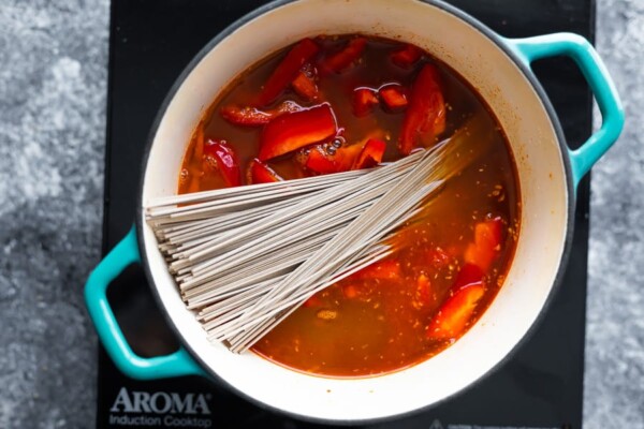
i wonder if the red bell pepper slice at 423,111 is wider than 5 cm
no
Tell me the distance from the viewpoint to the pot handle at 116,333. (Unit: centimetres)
about 73.1 cm
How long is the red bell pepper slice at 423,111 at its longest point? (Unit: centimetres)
about 5.4 cm
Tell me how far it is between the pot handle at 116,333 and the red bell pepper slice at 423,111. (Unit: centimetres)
about 22.0 cm
